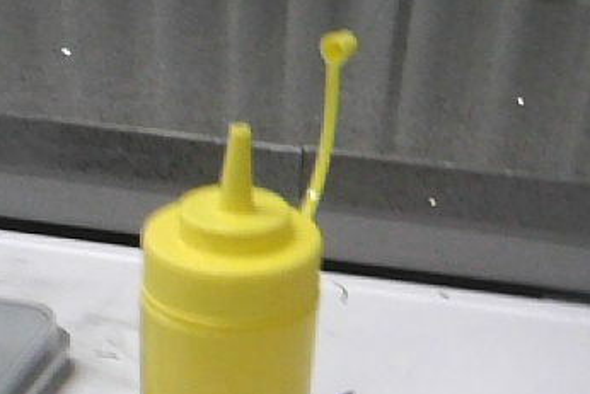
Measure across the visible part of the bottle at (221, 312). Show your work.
Physical size ≈ 5.9 cm
Endpoints: (142, 302), (314, 325)
Size in the image = √((314 - 142)² + (325 - 302)²) = 174 px
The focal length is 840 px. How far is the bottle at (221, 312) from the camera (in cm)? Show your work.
Depth = focal length · physical size / size in the image = 840 · 5.9 / 174 = 28.5 cm
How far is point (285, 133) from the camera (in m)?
0.570
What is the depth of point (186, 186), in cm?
57.0
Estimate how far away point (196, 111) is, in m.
0.596
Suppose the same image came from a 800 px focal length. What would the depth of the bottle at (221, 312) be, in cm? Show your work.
Depth = focal length · physical size / size in the image = 800 · 5.9 / 174 = 27.1 cm
